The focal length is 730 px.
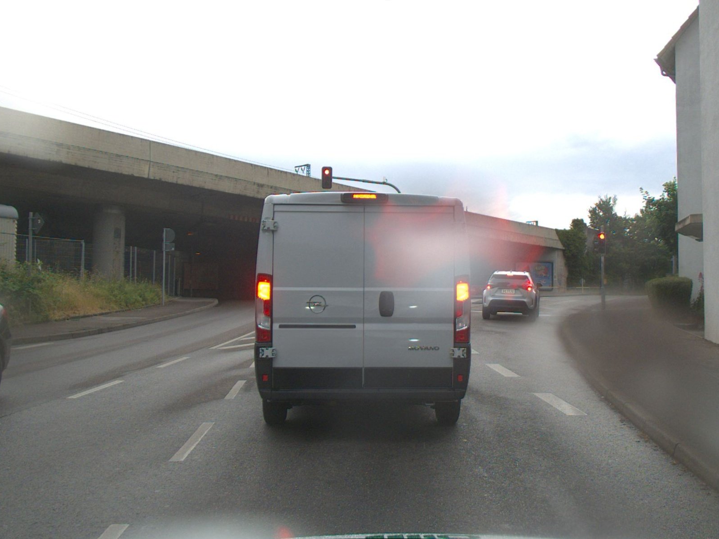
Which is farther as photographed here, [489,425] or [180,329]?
[180,329]

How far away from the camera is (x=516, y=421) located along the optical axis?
777 cm

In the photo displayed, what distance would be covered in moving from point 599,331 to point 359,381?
12.0m

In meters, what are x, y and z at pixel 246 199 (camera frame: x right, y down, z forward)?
(-6.35, -3.79, 41.22)

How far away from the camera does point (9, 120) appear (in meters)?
29.9

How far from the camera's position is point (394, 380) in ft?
21.8

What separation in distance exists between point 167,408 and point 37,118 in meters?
26.3

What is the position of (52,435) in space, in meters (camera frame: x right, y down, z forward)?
(-2.95, 1.52, 7.09)

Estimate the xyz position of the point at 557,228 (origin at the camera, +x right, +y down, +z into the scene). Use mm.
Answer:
(19452, -3858, 70757)

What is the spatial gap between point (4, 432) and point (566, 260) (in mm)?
70332

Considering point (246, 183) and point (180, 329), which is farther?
point (246, 183)

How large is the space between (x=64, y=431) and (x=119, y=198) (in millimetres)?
31178

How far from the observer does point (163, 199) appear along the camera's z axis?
38.7 metres

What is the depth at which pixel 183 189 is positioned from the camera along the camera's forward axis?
126 feet

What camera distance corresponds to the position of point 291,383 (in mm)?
6586

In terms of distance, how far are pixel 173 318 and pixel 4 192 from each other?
14.3 meters

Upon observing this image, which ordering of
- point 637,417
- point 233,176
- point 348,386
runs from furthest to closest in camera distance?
point 233,176 > point 637,417 > point 348,386

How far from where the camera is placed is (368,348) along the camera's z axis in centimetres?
668

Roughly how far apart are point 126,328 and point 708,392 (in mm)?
16453

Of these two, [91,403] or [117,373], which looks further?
[117,373]

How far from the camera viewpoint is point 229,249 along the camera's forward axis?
6570 centimetres

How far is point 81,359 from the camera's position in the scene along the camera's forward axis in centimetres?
1324

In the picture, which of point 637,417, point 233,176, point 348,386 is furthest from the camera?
point 233,176
